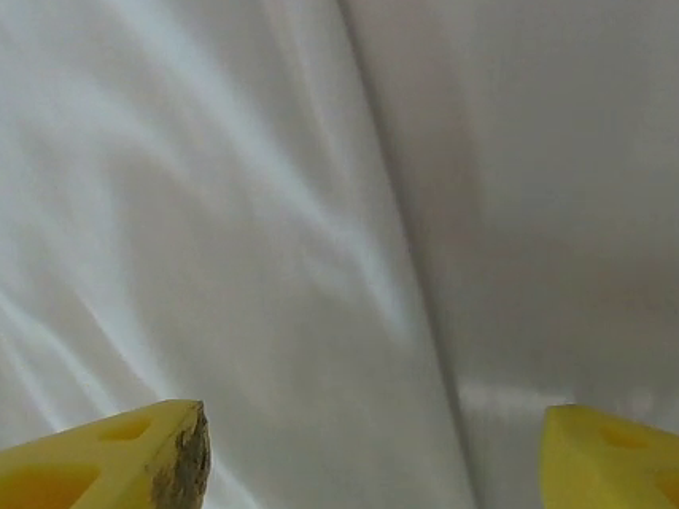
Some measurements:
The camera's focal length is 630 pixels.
### Estimate the camera's range to the surface at (328, 404). Report lengths in cm. A rough figure will do.
13 cm.

### Estimate the camera's range to the surface at (304, 498). Report lengths in cm. A rough figure will do.
14 cm.

### Estimate the camera's range to the surface at (422, 2). Report lengths in cm. A rough figure will do.
10 cm.

### Estimate the camera's range to the surface at (449, 24). Report lengths in cm. A rough figure will do.
10 cm.

### Estimate the camera's range to the surface at (384, 221). Report lengths in cm. A rough figure will do.
12 cm.

### Estimate the camera's range to the surface at (250, 202). Report lengths in cm. A rough figure will do.
12 cm.

### How far away does the surface at (218, 3) sit from the point where this was shot in cm? A rough figure will do.
11 cm.

